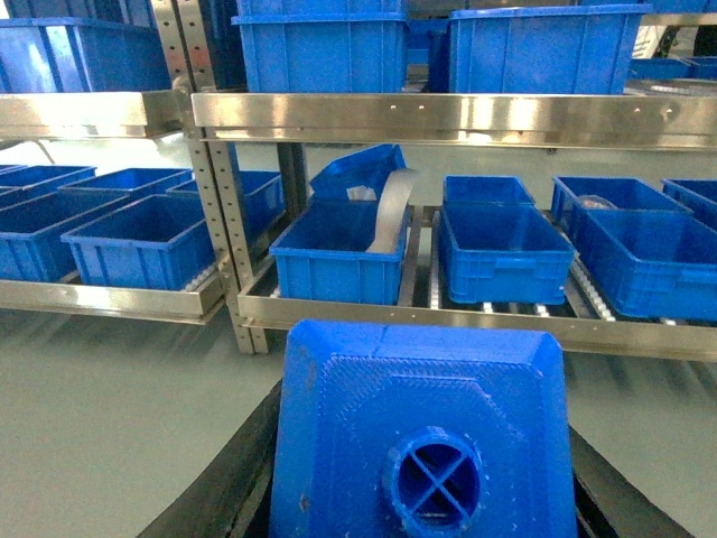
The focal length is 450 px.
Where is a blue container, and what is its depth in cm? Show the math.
Location: (424, 432)
Endpoints: (279, 429), (567, 429)
Size in the image = 567 - 279 = 288 px
True size ≈ 4.4 cm
Distance = focal length × true size / size in the image = 450 × 4.4 / 288 = 6.9 cm
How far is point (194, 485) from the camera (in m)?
0.067
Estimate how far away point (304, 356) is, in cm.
7.0
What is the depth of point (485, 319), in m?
1.182
